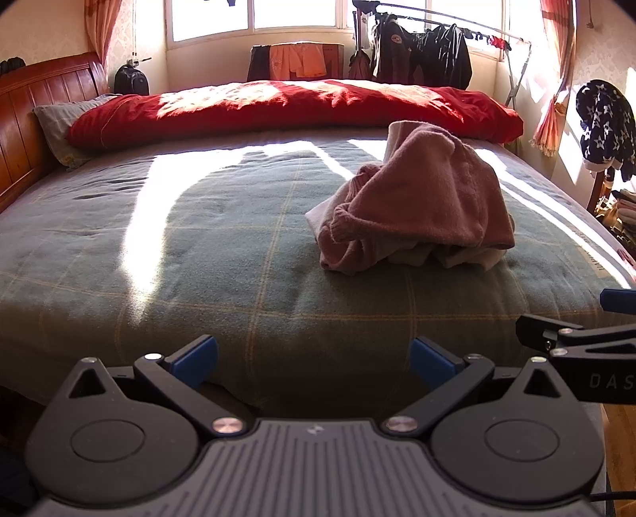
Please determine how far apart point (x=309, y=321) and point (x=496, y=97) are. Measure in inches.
122.2 inches
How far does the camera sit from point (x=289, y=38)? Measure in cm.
199.4 centimetres
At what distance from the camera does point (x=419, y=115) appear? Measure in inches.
33.8 inches
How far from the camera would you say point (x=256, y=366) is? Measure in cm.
26.8 centimetres
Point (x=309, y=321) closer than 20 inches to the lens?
yep
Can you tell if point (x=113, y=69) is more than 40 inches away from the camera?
yep
